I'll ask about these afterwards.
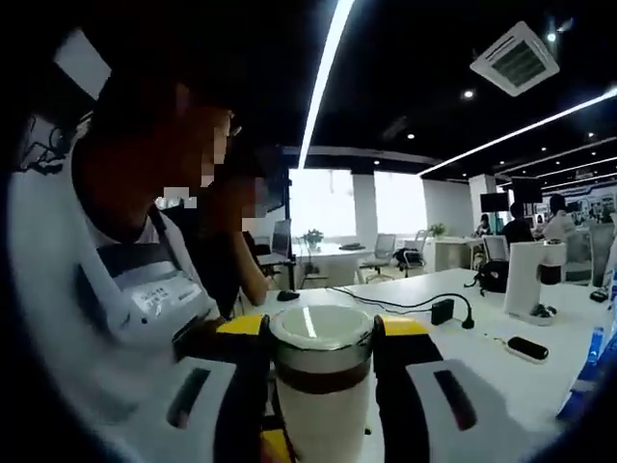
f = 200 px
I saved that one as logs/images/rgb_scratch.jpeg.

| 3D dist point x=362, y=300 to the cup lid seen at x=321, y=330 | 0.7 meters |
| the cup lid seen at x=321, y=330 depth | 0.1 meters |
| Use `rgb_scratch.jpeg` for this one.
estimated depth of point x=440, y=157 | 4.5 meters |
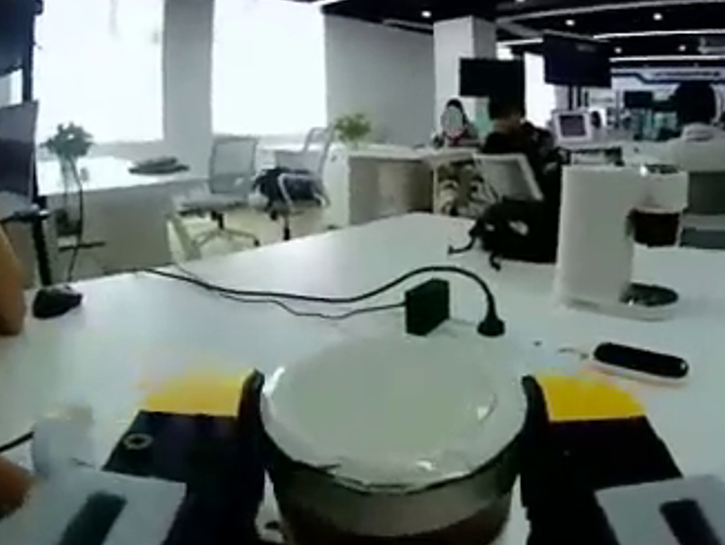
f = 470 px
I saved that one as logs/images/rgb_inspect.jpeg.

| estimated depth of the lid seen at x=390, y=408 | 0.1 meters |
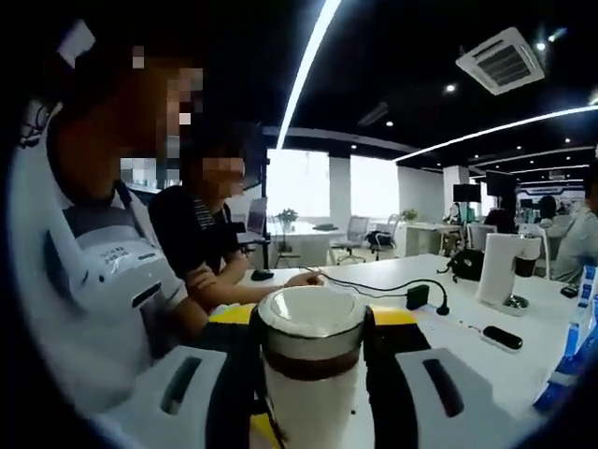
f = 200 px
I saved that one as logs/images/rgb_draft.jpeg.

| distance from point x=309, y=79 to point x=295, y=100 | 0.4 meters |
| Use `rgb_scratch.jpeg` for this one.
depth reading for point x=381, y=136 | 3.9 meters |
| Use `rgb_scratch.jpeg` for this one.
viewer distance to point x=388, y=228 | 5.2 meters |
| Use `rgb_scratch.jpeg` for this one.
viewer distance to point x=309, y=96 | 2.6 meters |
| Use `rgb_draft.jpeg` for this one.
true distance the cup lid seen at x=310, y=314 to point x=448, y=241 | 4.2 meters |
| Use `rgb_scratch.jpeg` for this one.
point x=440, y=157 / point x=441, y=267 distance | 3.0 meters |
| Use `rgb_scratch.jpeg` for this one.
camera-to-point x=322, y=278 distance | 3.2 meters |
